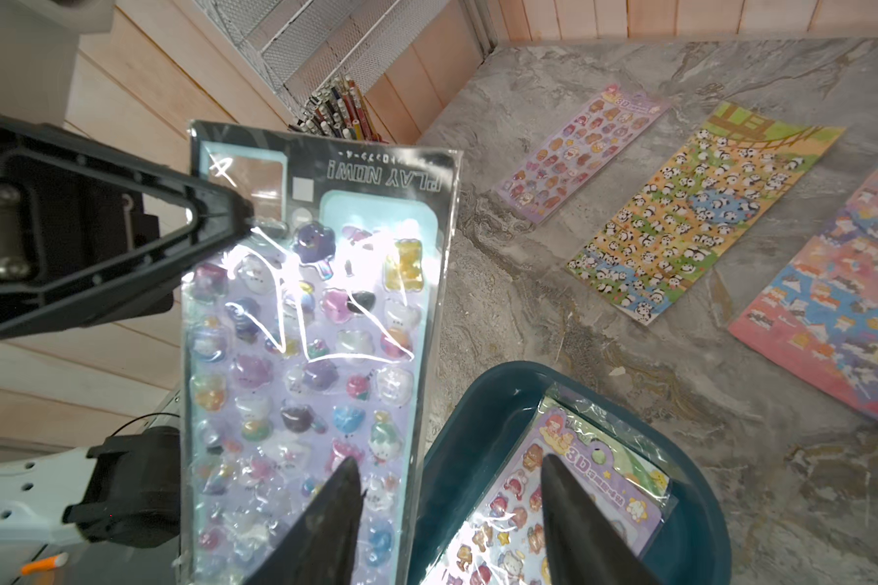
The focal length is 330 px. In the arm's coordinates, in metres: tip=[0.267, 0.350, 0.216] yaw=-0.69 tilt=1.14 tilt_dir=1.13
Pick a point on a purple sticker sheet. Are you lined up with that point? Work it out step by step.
Purple sticker sheet: pixel (316, 354)
Where the gripper would land if lowered vertically: (584, 513)
Gap right in the picture ≈ -0.046 m
Gap up in the picture ≈ 0.036 m
Picture right, in the arm's axes = (cos(yaw), sin(yaw)) = (cos(-0.69), sin(-0.69)) = (0.771, -0.637)
Picture up, in the arm's axes = (-sin(yaw), cos(yaw)) = (0.637, 0.771)
Move = gap right × picture right + gap up × picture up = -0.046 × (0.771, -0.637) + 0.036 × (0.637, 0.771) = (-0.013, 0.057) m
Goal = tip + move = (0.267, 0.350) + (-0.013, 0.057) = (0.254, 0.407) m
Length of the move = √((-0.013)² + 0.057²) = 0.058 m
Lined up (within 0.02 m)? 0.058 ≥ 0.02, so no
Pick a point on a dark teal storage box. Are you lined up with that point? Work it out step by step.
Dark teal storage box: pixel (490, 400)
Where the gripper would land if lowered vertically: (584, 513)
Gap right in the picture ≈ -0.049 m
Gap up in the picture ≈ 0.071 m
Picture right, in the arm's axes = (cos(yaw), sin(yaw)) = (cos(-0.69), sin(-0.69)) = (0.771, -0.637)
Picture up, in the arm's axes = (-sin(yaw), cos(yaw)) = (0.637, 0.771)
Move = gap right × picture right + gap up × picture up = -0.049 × (0.771, -0.637) + 0.071 × (0.637, 0.771) = (0.007, 0.086) m
Goal = tip + move = (0.267, 0.350) + (0.007, 0.086) = (0.274, 0.436) m
Length of the move = √(0.007² + 0.086²) = 0.086 m
Lined up (within 0.02 m)? 0.086 ≥ 0.02, so no
